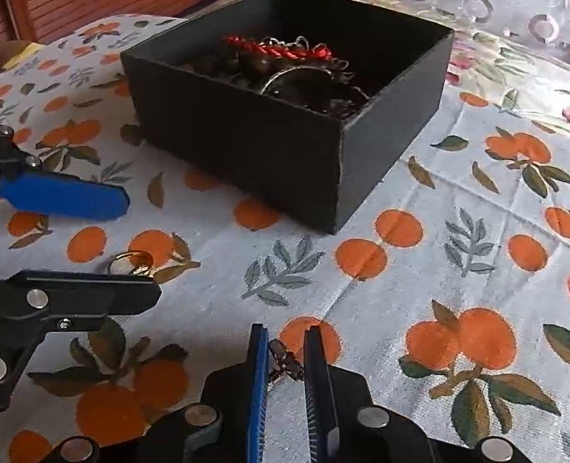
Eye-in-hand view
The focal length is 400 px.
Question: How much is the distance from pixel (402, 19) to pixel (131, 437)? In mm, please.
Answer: 238

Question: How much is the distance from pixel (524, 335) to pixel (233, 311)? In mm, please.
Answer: 114

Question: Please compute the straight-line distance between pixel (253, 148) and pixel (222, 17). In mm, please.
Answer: 113

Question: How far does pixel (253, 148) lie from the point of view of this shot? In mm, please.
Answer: 157

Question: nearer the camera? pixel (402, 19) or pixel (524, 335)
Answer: pixel (524, 335)

